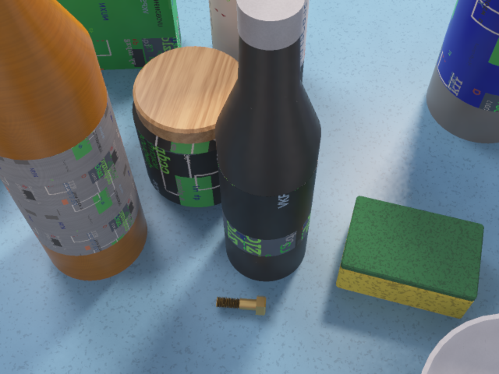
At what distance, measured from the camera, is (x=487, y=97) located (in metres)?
0.473

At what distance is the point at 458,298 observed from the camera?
1.344 ft

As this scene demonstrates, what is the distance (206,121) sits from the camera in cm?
41.1

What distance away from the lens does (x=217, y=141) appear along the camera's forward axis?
0.347 metres

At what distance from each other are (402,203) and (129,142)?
0.228m

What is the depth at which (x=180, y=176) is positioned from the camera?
44.6cm

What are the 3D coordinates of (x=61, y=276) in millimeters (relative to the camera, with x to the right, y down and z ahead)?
(-137, 66, 455)

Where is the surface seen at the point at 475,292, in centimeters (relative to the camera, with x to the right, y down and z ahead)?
(14.7, 6.8, 40.4)

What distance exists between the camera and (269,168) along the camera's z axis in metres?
0.333

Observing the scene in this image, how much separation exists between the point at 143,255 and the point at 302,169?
0.566ft

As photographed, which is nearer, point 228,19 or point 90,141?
point 90,141

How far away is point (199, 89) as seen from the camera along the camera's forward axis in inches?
16.78

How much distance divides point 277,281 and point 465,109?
20.3 centimetres

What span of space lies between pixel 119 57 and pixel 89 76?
24.7 cm

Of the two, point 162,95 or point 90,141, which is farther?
point 162,95

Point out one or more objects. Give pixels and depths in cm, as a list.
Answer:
- bolt (244,304): 43.1 cm
- sponge (412,257): 41.9 cm

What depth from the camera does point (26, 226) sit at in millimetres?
479

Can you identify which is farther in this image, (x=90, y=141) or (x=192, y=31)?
(x=192, y=31)
